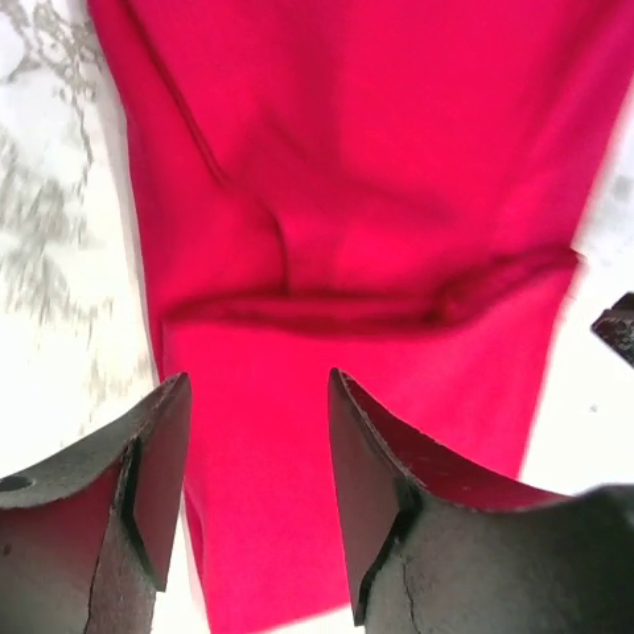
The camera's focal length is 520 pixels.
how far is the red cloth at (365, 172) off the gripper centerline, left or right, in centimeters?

My estimate is 3.9 centimeters to the right.

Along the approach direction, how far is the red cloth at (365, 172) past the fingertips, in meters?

About 0.080 meters along the axis.

